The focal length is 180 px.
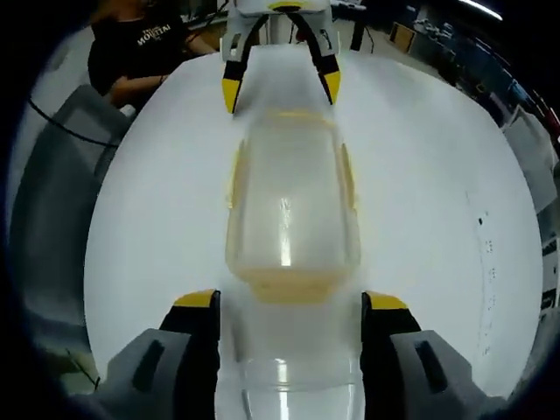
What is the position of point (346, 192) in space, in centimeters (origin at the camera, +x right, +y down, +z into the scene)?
(5.8, -2.0, 17.2)

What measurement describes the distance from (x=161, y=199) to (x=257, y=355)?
18.8 cm

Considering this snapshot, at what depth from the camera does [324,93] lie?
0.238 m

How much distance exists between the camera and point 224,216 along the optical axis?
0.167 meters

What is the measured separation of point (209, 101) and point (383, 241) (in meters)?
0.310

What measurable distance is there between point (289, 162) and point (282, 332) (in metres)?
0.160

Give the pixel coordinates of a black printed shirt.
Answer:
(131, 52)

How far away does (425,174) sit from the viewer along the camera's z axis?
18.3 cm

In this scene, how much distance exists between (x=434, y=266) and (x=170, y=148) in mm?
348

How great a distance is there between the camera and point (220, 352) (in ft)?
0.394

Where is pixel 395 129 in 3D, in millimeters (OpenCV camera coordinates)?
(155, -120, 211)

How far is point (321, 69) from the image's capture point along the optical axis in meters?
0.156

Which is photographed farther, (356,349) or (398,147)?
(398,147)

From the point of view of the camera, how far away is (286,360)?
118 mm

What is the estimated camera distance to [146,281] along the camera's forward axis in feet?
0.463

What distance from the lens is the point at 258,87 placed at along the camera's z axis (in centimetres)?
24.8

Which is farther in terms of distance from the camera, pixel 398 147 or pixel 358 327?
pixel 398 147

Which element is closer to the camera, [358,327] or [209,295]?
[209,295]
